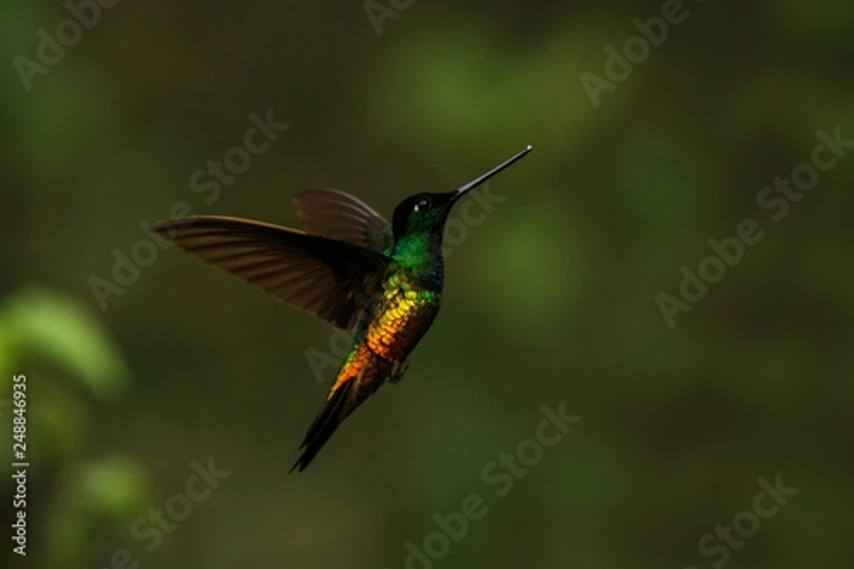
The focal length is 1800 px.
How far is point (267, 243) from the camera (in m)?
0.486
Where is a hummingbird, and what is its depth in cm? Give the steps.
Position in the image: (342, 279)
Endpoints: (154, 228), (438, 306)
Size in pixels = sqrt((438 - 154)^2 + (306 - 228)^2) = 295 px
Actual size ≈ 8.2 cm
Depth = focal length * actual size / size in pixels = 1800 * 8.2 / 295 = 50.0 cm
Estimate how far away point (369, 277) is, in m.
0.519
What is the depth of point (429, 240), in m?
0.501
